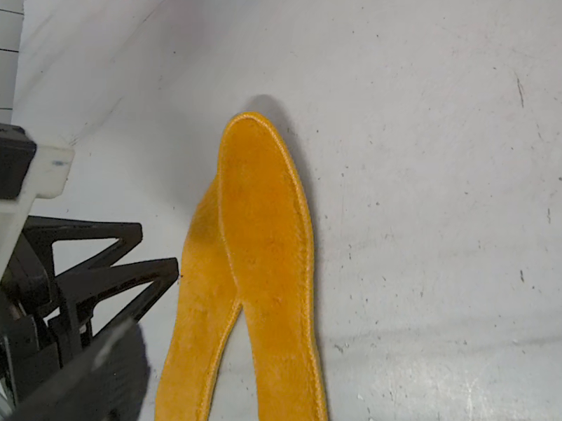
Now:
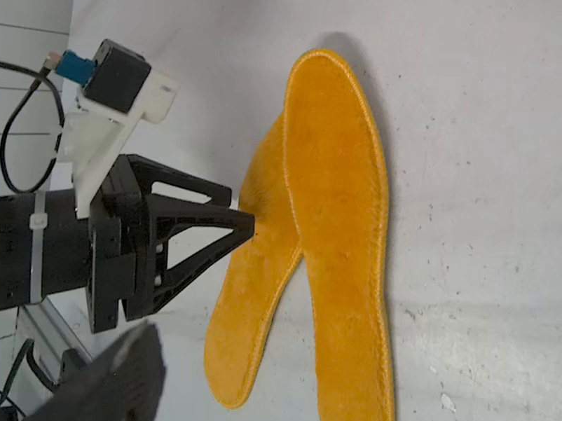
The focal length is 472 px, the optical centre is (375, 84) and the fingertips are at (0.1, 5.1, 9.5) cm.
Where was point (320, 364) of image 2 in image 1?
[262, 408]
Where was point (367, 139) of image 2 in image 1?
[291, 190]
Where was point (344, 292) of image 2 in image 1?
[279, 335]
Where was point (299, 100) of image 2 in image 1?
[231, 160]
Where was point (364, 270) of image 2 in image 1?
[295, 311]
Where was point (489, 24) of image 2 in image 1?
[386, 82]
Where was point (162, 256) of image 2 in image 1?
[87, 331]
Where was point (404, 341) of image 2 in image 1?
[335, 374]
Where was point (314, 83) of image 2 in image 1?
[243, 143]
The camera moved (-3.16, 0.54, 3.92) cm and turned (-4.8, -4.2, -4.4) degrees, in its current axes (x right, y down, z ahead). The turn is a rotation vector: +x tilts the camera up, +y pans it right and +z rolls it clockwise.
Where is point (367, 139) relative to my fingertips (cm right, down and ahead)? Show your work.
In image 1: (291, 190)
Lens distortion: small
Corrected for the turn = (291, 190) rotated by (4.8, 4.2, 4.4) degrees = (321, 143)
Disparity in x = 321 − 367 = -46 px
Pixels from centre = 321 − 375 = -54 px
Depth = (focal length × move right − pixels from centre × move ahead) ÷ disparity = (472 × (-3.16) − (-54) × 3.92) ÷ (-46) = (-1491.52 − (-211.68)) ÷ (-46) = -1279.84 ÷ (-46) = 27.8 cm
Right of the camera ≈ -0.5 cm
Down from the camera ≈ 3.0 cm
From the fingertips = (right, down, depth) − fingertips = (-0.5, 3.0, 27.8) − (0.1, 5.1, 9.5) = (-0.6, -2.1, 18.3) cm
Would the fingertips close on that exact spot? no
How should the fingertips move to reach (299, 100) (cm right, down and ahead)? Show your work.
In image 1: (231, 160)
Lens distortion: small
Corrected for the turn = (231, 160) rotated by (4.8, 4.2, 4.4) degrees = (265, 109)
Disparity in x = 265 − 299 = -34 px
Pixels from centre = 265 − 375 = -110 px
Depth = (focal length × move right − pixels from centre × move ahead) ÷ disparity = (472 × (-3.16) − (-110) × 3.92) ÷ (-34) = (-1491.52 − (-431.2)) ÷ (-34) = -1060.32 ÷ (-34) = 31.2 cm
Right of the camera = (x − centre x) × depth ÷ focal length = (299 − 375) × 31.2 ÷ 472 = -5.0 cm
Down from the camera = (y − centre y) × depth ÷ focal length = (100 − 84) × 31.2 ÷ 472 = 1.1 cm
From the fingertips = (right, down, depth) − fingertips = (-5.0, 1.1, 31.2) − (0.1, 5.1, 9.5) = (-5.1, -4.0, 21.7) cm
Would the fingertips close on that exact spot? no
